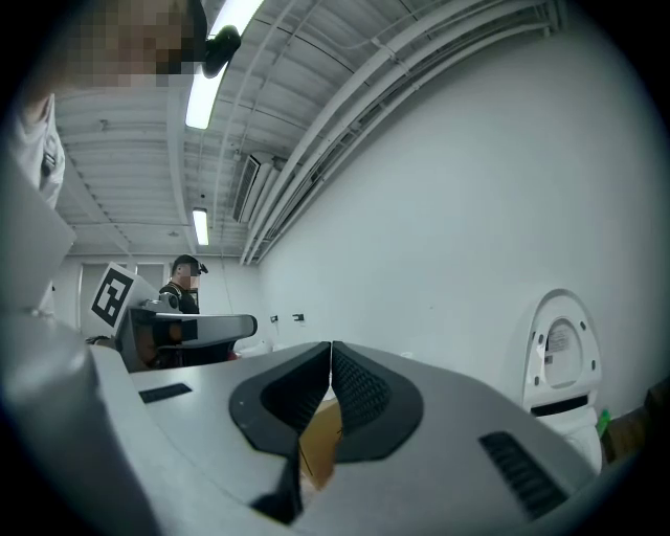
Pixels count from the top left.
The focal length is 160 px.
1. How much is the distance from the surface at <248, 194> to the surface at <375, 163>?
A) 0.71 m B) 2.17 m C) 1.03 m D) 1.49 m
D
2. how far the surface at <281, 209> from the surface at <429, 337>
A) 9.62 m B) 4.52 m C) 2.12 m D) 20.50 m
C
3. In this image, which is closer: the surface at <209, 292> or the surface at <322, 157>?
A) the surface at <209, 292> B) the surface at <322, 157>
B
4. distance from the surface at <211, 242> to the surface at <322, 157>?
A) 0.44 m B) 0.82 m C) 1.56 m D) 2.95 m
D
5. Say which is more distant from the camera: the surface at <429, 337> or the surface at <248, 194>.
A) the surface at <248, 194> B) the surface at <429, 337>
A
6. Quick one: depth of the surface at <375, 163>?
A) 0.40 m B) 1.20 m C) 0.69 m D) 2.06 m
B
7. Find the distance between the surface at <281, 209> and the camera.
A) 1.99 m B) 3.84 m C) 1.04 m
A
